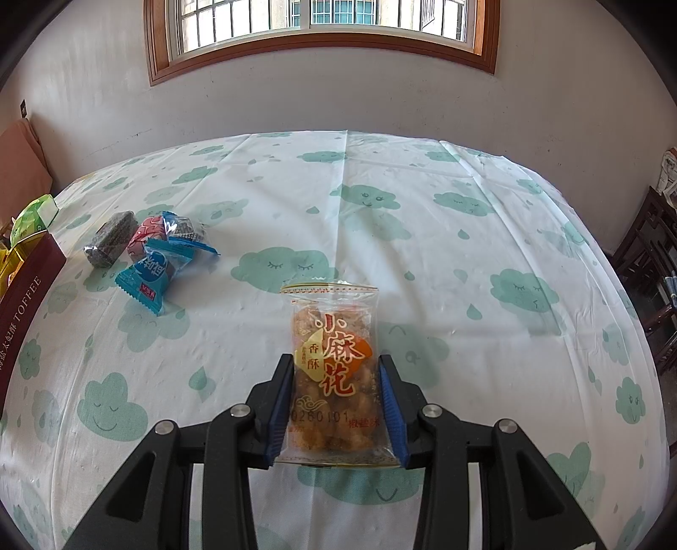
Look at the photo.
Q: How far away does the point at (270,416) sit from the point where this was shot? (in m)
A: The camera is 0.073m from the point at (270,416).
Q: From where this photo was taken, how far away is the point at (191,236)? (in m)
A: 0.168m from the camera.
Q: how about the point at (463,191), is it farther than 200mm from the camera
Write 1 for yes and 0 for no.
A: 1
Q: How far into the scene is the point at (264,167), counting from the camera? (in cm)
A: It's about 29.1cm away.
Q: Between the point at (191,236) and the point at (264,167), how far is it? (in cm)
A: Around 16.9cm.
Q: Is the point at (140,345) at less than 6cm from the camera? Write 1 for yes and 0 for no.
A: 0
